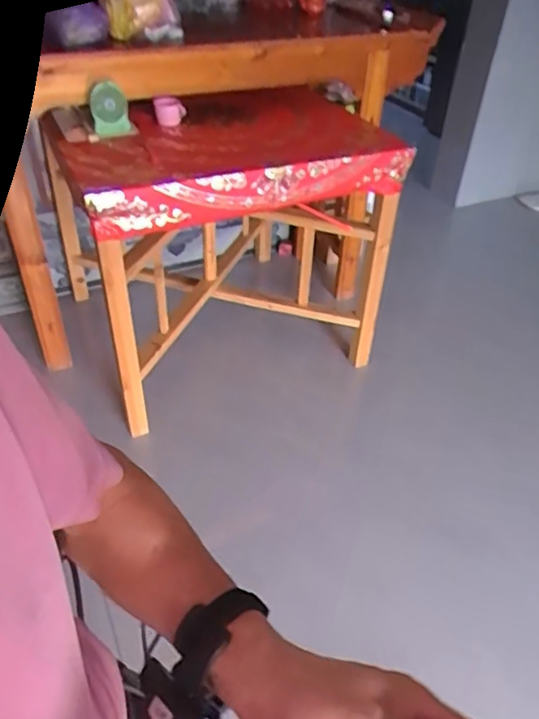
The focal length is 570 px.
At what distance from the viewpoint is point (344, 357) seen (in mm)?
2244

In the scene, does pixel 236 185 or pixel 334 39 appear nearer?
pixel 236 185

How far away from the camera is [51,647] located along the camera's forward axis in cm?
33.2

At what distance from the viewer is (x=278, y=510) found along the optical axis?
7.942ft

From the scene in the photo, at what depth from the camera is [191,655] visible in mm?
378

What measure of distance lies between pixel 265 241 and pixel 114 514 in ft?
8.082

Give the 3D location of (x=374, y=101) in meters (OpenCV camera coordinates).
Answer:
(0.356, -0.872, 1.936)

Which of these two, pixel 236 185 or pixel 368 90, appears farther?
pixel 368 90

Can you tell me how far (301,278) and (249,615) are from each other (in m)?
1.786

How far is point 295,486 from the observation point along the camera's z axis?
2415mm

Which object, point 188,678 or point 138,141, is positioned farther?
point 138,141

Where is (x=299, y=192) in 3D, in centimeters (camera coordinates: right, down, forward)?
(8.3, -46.9, 160.7)

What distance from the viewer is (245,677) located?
34.5cm

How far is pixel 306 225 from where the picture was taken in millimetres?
1917

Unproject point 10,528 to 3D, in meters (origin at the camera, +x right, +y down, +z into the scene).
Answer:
(-0.138, 0.090, 0.305)

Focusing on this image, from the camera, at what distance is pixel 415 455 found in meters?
2.098

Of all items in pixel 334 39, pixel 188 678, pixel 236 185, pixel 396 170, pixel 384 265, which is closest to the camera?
pixel 188 678

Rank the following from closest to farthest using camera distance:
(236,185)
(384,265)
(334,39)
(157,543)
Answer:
(157,543) → (236,185) → (384,265) → (334,39)

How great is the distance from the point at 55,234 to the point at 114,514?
2.104 m

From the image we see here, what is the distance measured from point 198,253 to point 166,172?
0.972 metres

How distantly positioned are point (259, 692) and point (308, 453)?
207.6 centimetres

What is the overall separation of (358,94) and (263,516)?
5.583 ft

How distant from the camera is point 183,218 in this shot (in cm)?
147.2
